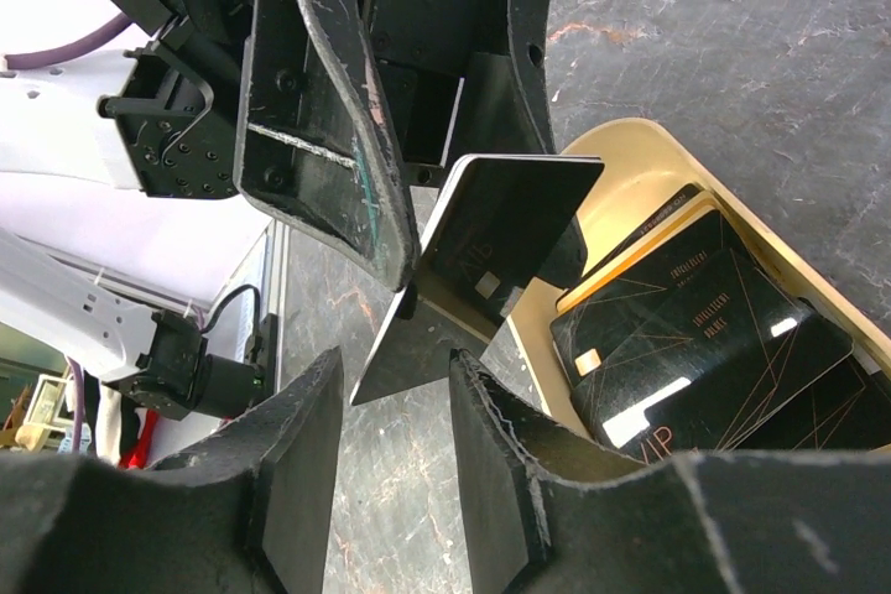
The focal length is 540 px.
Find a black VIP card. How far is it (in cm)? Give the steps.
Location: (733, 347)
Edge pixels: (653, 316), (758, 425)
Size in pixels = sqrt((758 - 653)^2 + (425 - 316)^2) = 151 px
Real size ≈ 5.2 cm
Depth = focal length * real size / size in pixels = 540 * 5.2 / 151 = 18.6 cm
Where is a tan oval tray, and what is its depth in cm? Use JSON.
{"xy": [649, 166], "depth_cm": 25.6}
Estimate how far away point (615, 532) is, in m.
0.042
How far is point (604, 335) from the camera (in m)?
0.225
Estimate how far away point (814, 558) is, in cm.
3.0
